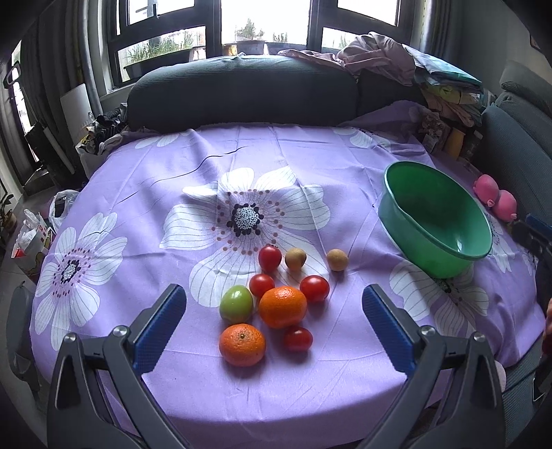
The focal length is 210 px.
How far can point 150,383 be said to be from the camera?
4.78 inches

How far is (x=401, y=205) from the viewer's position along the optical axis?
12.90 inches

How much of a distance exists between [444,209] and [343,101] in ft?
1.461

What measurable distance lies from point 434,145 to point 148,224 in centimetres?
76.4

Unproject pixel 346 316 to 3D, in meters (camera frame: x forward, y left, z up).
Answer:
(0.201, -0.073, -0.095)

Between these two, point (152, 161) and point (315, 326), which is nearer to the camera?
point (315, 326)

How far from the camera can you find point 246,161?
15.48 inches

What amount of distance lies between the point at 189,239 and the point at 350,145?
41.6cm

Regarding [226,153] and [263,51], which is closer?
[226,153]

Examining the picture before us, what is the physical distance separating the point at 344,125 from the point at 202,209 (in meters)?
0.515

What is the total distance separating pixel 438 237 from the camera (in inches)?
11.16

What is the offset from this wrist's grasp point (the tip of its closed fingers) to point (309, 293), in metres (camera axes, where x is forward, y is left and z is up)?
(0.078, -0.034, -0.034)

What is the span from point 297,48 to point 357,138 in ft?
3.165

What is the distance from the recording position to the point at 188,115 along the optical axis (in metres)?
0.525

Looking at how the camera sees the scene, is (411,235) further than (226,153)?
No

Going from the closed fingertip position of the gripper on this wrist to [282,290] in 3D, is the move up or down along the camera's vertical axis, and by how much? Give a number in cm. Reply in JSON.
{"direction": "down", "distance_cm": 2.5}

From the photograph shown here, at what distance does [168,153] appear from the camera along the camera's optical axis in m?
0.425

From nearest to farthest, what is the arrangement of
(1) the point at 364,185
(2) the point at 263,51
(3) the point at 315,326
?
(3) the point at 315,326 < (1) the point at 364,185 < (2) the point at 263,51

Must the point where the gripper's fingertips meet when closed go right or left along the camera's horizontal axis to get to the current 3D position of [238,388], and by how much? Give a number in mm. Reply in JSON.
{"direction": "left", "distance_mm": 31}

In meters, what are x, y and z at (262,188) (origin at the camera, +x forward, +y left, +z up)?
(0.306, 0.021, 0.056)

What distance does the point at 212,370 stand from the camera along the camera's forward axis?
147 millimetres

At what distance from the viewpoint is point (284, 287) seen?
0.633 ft

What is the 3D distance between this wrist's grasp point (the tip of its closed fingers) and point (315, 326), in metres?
0.104

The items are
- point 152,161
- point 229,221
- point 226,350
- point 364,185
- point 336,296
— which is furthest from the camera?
point 152,161

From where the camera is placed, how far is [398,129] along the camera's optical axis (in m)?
0.561

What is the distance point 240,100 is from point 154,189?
1.231 ft

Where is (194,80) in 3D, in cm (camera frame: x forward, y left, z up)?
(48.0, 24.2, 42.7)
